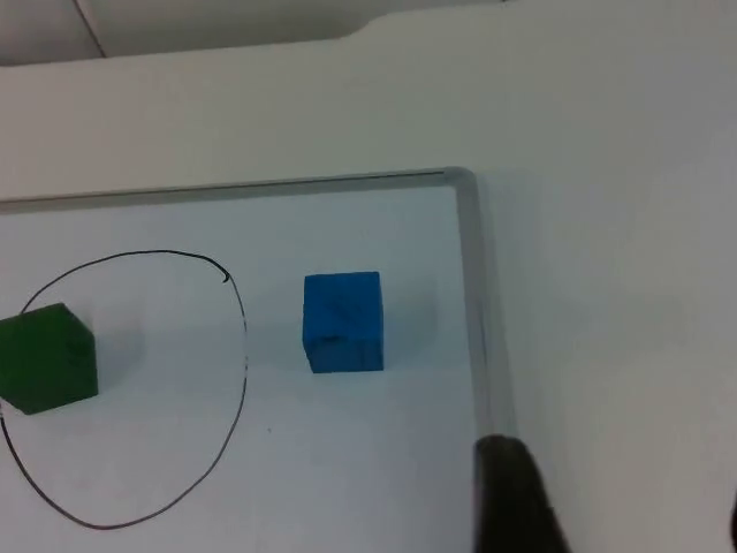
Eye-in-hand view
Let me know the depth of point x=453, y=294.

Somewhere near 19.3 in.

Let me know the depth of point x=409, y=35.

Somewhere near 25.0 in.

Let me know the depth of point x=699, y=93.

Somewhere near 22.2 in.

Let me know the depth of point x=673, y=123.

Somewhere near 21.8 in.

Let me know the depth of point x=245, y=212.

Somewhere near 21.4 in.

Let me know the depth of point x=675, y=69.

Somewhere near 22.9 in.

